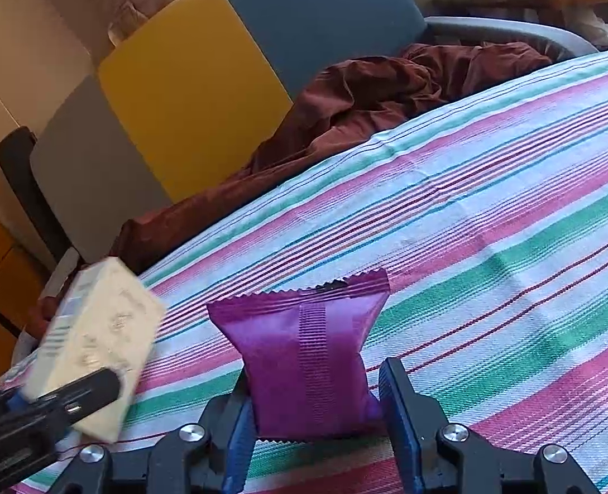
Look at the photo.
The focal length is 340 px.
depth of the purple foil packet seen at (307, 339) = 9.6 cm
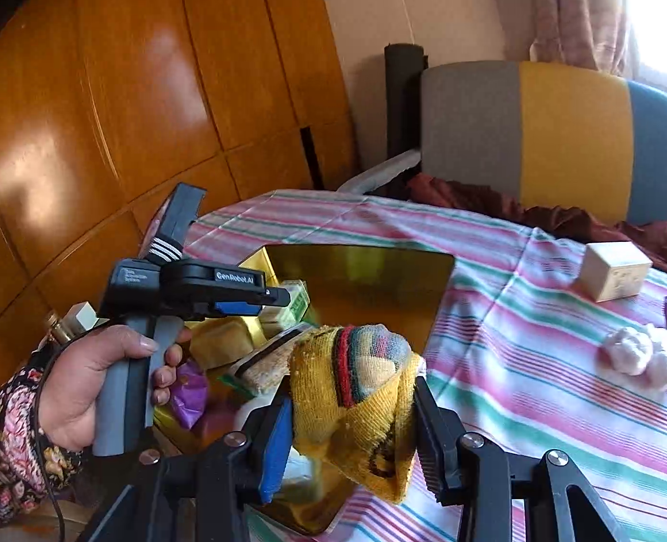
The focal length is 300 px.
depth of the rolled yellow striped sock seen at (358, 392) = 9.1 cm
